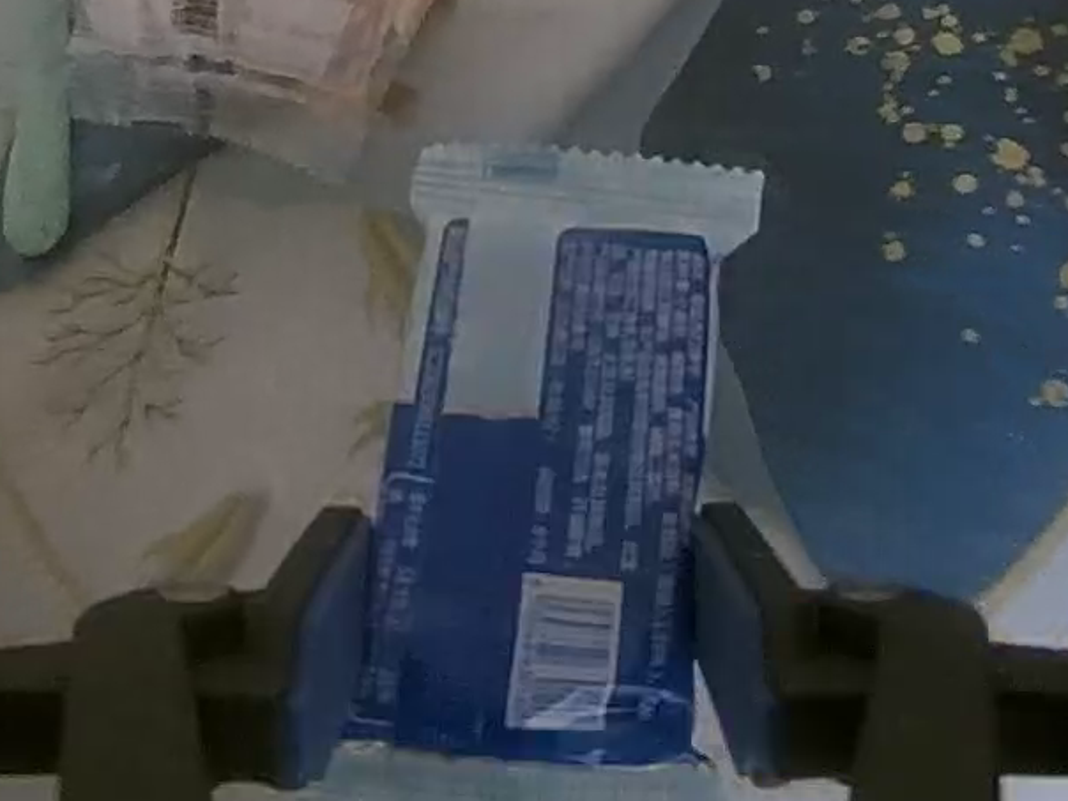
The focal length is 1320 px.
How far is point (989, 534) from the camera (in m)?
0.205
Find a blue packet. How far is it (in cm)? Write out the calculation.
Pixel: (529, 595)
Endpoints: (389, 437), (699, 472)
Size in pixels = sqrt((699 - 389)^2 + (472 - 437)^2) = 312 px
Actual size: about 3.5 cm
Depth = focal length * actual size / size in pixels = 1320 * 3.5 / 312 = 14.8 cm
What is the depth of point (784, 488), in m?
0.216
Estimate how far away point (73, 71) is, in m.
0.269
